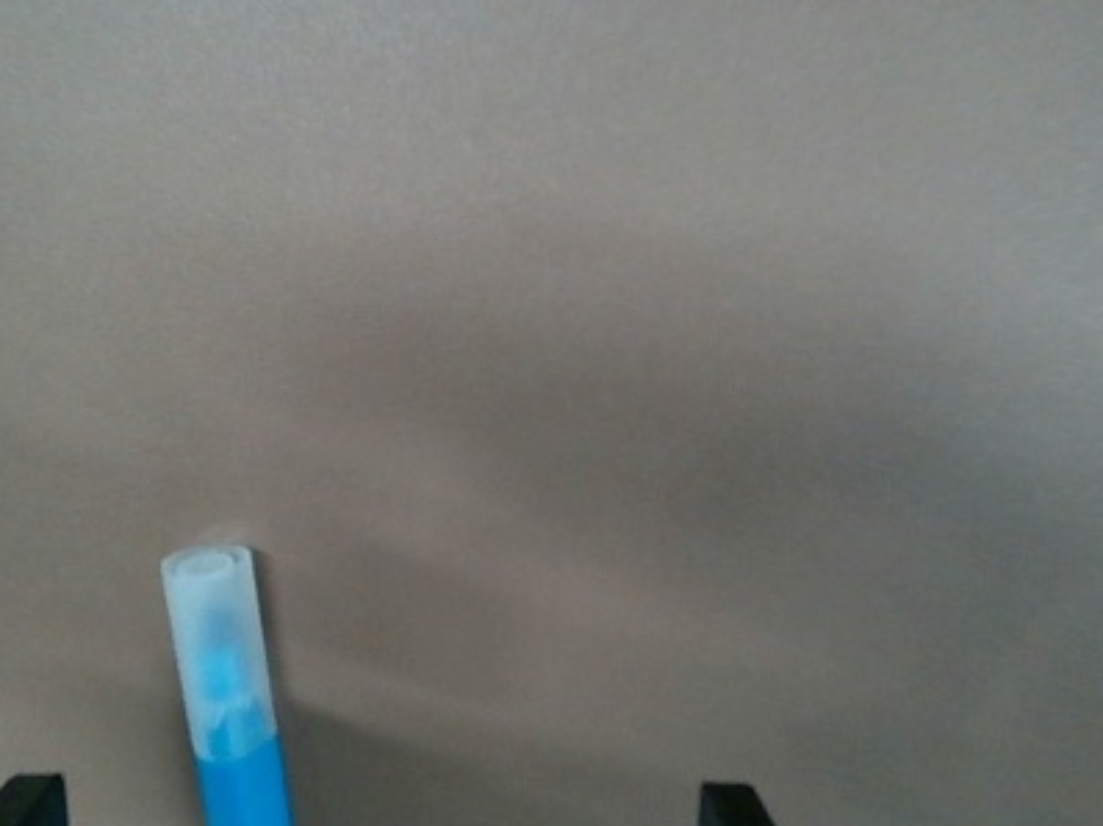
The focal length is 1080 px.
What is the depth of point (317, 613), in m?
0.19
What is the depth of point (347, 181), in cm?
17.0
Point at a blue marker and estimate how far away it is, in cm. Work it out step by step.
Location: (239, 819)
Edge pixels: (206, 821), (290, 808)
Size in the image = √((290 − 206)² + (821 − 808)²) = 85 px
Actual size ≈ 1.5 cm
Distance from the camera = focal length × actual size ÷ size in the image = 1080 × 1.5 ÷ 85 = 19.1 cm
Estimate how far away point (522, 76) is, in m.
0.16
